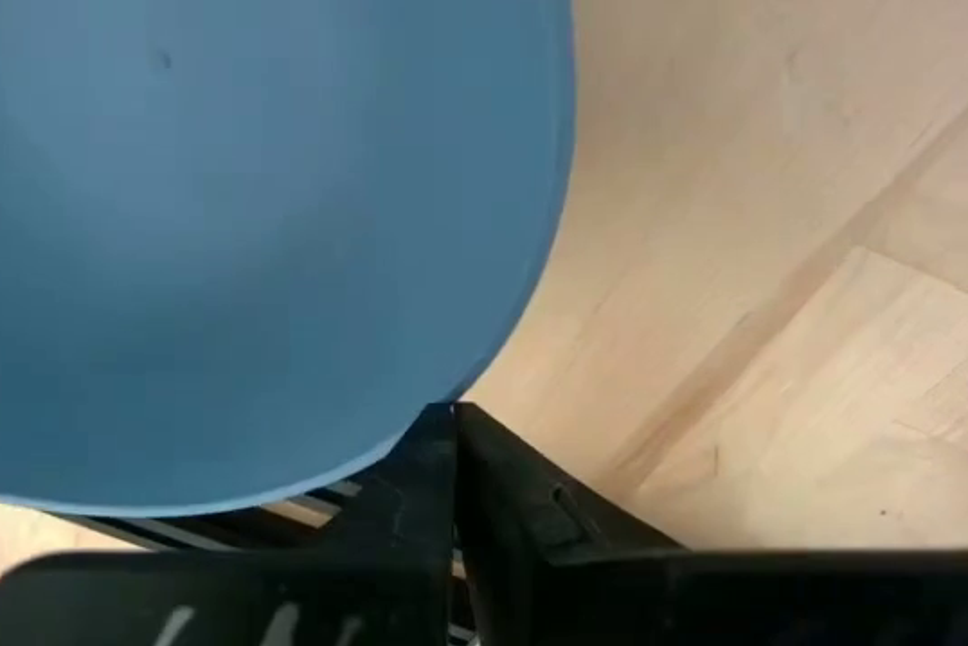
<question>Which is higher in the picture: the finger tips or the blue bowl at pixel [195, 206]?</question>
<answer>the blue bowl at pixel [195, 206]</answer>
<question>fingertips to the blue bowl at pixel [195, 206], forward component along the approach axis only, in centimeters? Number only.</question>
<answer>4.6</answer>
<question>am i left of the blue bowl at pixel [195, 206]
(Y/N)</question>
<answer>N</answer>
